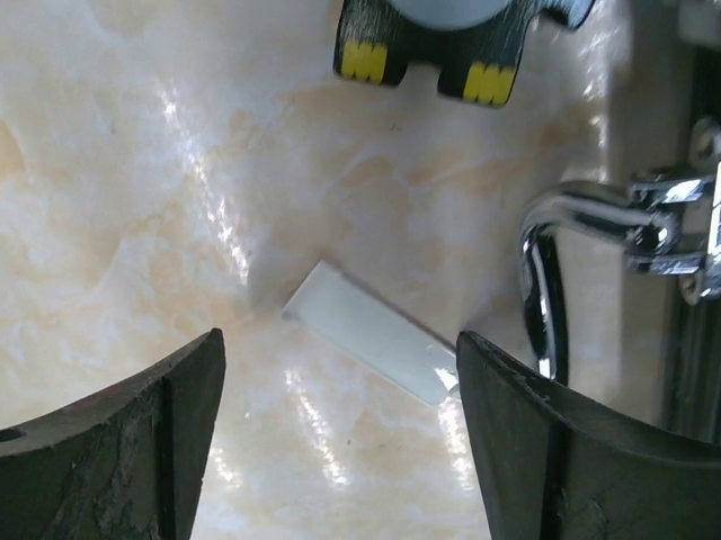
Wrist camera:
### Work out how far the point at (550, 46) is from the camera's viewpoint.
10.6 centimetres

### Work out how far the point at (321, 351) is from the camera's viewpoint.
16.3 centimetres

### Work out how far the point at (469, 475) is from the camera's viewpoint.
18.3 centimetres

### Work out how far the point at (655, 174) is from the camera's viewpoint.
8.9 centimetres

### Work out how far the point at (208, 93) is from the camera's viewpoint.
12.4 centimetres

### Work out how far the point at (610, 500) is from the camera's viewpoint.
6.3 centimetres

